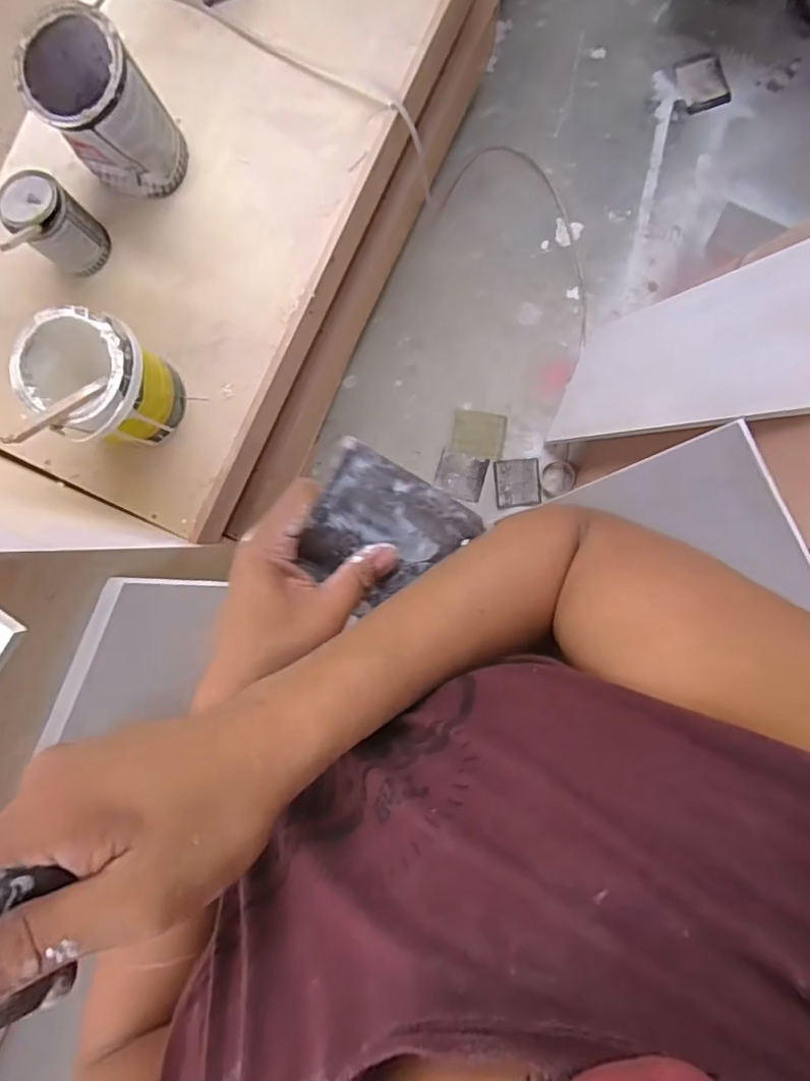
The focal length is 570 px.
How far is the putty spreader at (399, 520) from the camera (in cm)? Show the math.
Endpoints: (339, 449), (481, 534)
Physical size ~ 10.2 cm
Size in the image = sqrt((481 - 339)**2 + (534 - 449)**2) = 165 px
Depth = focal length * physical size / size in the image = 570 * 10.2 / 165 = 35.2 cm
